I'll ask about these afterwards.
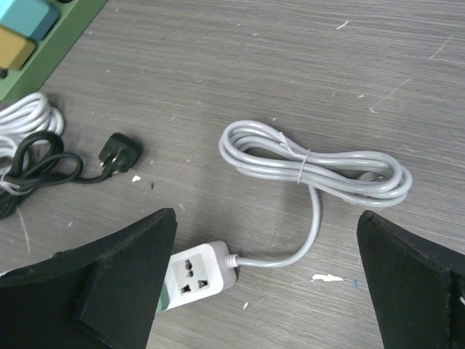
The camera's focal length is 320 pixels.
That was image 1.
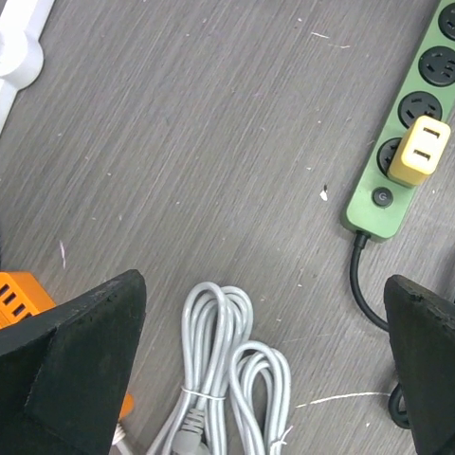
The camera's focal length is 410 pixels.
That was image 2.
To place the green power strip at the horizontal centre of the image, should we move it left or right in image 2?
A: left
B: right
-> A
